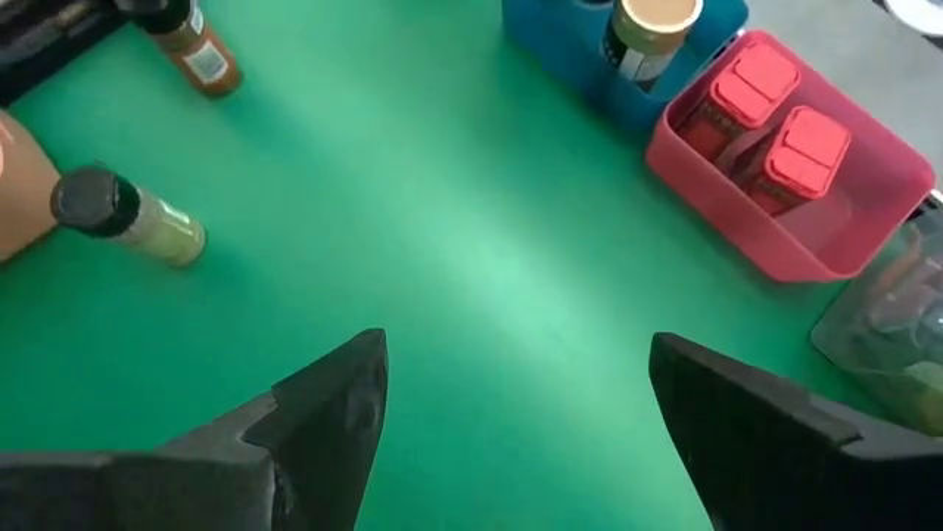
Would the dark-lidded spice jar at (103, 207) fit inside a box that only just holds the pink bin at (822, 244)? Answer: Yes
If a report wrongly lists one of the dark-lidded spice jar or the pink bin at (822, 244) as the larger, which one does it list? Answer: The dark-lidded spice jar
